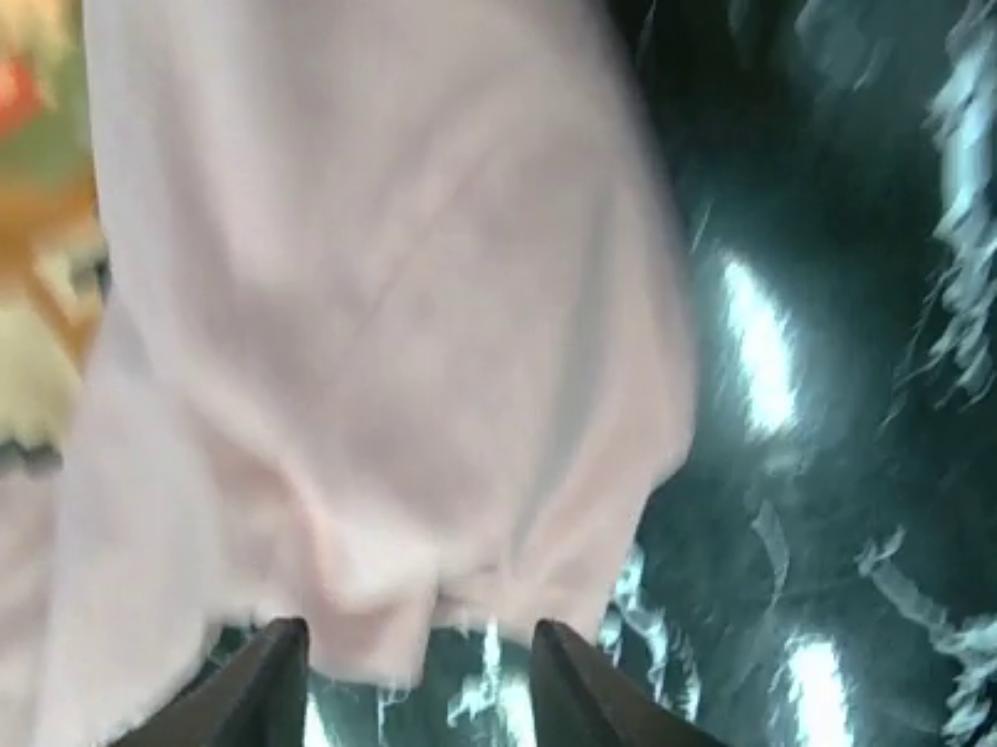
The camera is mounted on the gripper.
How much lateral travel brings the tool tip in line with the cloth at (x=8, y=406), in inches? Leave out the unit. Count left as positive.
4.9
Give me the depth of the cloth. (in inches) Leave out the unit.
11.6
